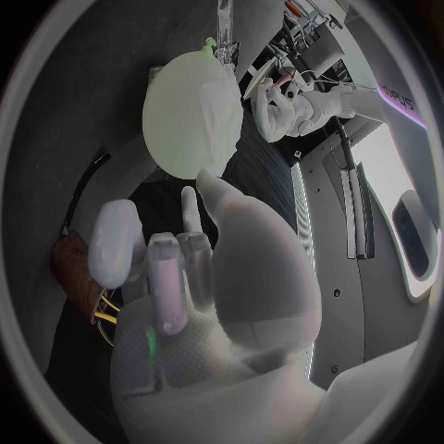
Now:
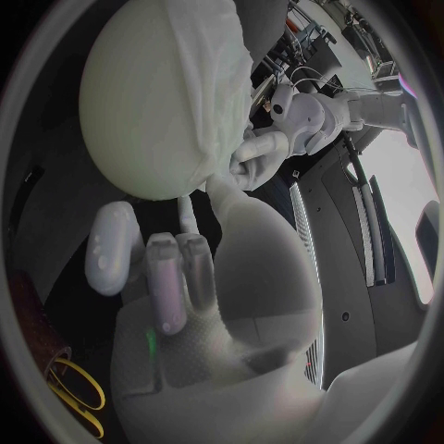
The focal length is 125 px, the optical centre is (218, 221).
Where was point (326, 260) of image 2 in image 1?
[321, 238]
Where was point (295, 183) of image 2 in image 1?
[297, 163]
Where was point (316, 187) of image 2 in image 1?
[317, 168]
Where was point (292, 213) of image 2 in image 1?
[292, 192]
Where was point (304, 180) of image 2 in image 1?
[306, 161]
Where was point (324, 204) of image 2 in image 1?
[323, 186]
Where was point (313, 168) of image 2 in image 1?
[315, 150]
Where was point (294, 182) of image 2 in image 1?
[296, 162]
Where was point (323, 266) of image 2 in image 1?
[318, 244]
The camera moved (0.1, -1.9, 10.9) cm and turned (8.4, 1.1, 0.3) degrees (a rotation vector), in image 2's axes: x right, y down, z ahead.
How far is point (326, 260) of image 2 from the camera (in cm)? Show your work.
Match in image 1: (321, 238)
Lens distortion: too large to triangulate
Estimated depth ≈ 115.9 cm
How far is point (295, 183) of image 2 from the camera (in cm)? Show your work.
Match in image 1: (297, 163)
Lens distortion: too large to triangulate
Estimated depth ≈ 249.9 cm
